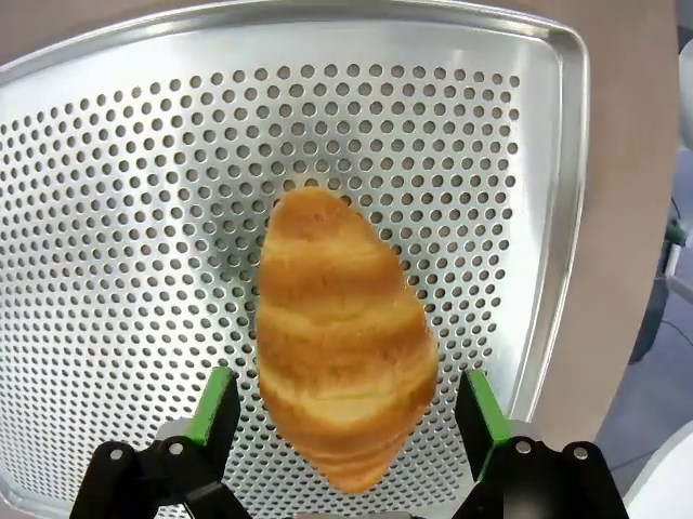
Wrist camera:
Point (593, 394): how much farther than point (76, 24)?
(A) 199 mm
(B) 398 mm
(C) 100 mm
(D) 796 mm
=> (C) 100 mm
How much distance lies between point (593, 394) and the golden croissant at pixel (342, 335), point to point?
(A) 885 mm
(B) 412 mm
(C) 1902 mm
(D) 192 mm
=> (D) 192 mm
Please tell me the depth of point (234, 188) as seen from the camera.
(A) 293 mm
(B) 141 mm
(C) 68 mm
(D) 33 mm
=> (B) 141 mm
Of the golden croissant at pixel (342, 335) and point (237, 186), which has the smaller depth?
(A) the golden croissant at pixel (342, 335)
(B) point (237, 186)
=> (A) the golden croissant at pixel (342, 335)
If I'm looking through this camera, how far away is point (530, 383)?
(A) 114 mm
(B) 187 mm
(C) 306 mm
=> (B) 187 mm
